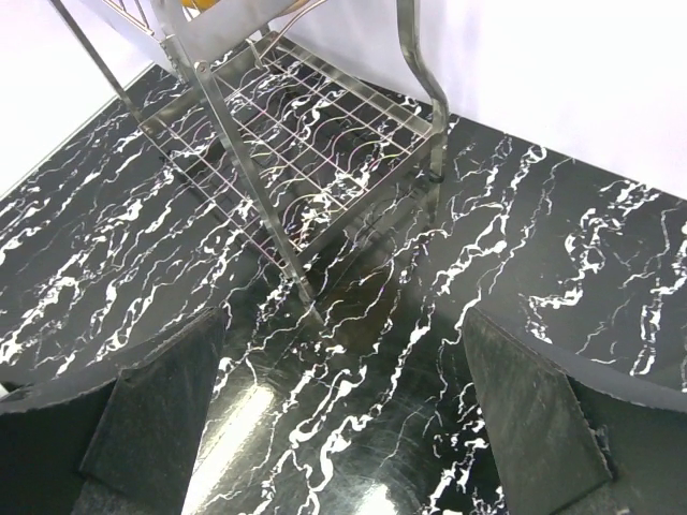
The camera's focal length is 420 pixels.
1. Give the 3D distance separating pixel (337,329) and pixel (212,364).
approx. 402 mm
2. From the camera's point of view, is pixel (127,37) or pixel (617,266) farther away?
pixel (617,266)
3. What depth would a depth sensor at the camera report for pixel (451,181)?
approx. 611 mm
4. Compute the depth of pixel (406,100) in camera coordinates.
approx. 700 mm
5. I'm trying to tell which is farther from the camera, pixel (225,277) or pixel (212,364).
pixel (225,277)
6. What's the range from the camera to pixel (337,329)?
approx. 533 mm
7. What is the Euclidean distance between pixel (617,266) and pixel (406,100)?
approx. 407 mm
